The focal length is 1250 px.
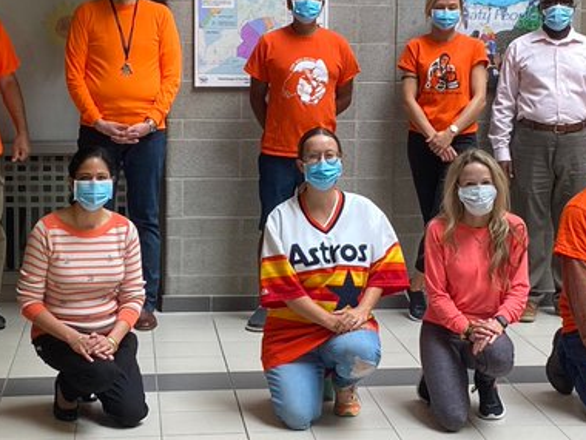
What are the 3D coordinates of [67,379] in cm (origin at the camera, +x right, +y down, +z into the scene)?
(-82, 57, 458)

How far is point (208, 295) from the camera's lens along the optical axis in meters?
6.76

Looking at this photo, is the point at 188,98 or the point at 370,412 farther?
the point at 188,98

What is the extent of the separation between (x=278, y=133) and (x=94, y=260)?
1855mm

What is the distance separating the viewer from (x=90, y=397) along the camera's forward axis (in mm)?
4611

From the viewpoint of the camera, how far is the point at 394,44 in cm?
670

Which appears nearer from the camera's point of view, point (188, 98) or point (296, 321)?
point (296, 321)

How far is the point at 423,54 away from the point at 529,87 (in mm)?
565

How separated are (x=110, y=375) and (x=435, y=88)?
2.61m

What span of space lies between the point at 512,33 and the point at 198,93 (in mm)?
1736

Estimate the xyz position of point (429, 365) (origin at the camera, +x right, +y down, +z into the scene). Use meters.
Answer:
(0.50, 0.53, 4.62)

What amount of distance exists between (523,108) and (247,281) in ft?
5.72

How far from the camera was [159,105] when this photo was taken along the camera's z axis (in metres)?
6.16

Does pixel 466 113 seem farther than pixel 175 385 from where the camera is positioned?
Yes

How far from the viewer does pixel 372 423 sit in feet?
15.3

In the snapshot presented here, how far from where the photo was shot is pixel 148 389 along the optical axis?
513cm

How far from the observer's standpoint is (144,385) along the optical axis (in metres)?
5.09

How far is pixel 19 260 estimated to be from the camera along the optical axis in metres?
7.04

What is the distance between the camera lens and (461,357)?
15.2 ft

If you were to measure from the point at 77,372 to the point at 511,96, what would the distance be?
2.89 meters

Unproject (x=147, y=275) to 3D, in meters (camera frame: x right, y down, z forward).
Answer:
(-0.72, 0.27, 6.27)
